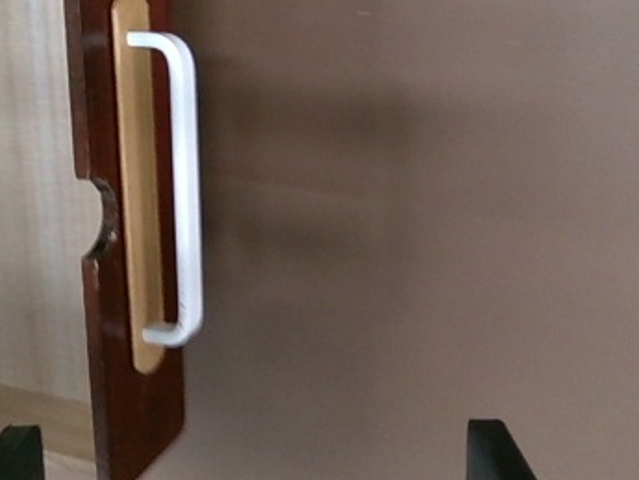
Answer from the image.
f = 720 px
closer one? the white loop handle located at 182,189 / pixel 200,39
the white loop handle located at 182,189
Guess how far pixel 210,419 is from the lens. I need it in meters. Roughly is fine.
The camera is 0.60 meters from pixel 210,419.
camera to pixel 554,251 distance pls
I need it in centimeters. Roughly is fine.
The depth is 45 centimeters.
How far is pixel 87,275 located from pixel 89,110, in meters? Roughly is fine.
0.08 meters
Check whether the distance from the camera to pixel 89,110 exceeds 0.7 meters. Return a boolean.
false
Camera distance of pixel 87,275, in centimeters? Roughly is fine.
Close to 36 centimeters.
